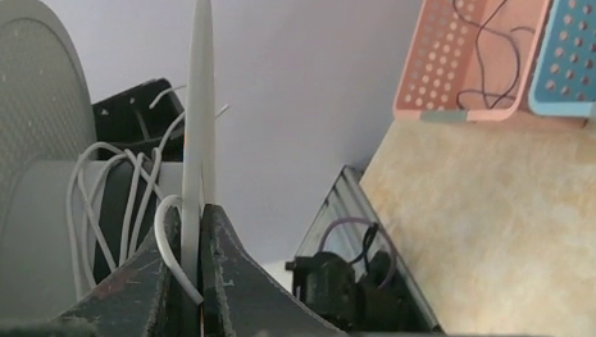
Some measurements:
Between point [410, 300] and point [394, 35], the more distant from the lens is point [394, 35].
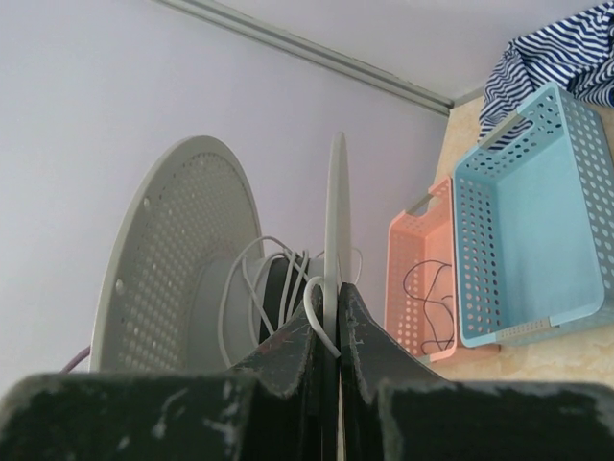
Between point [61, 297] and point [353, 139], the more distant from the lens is point [353, 139].
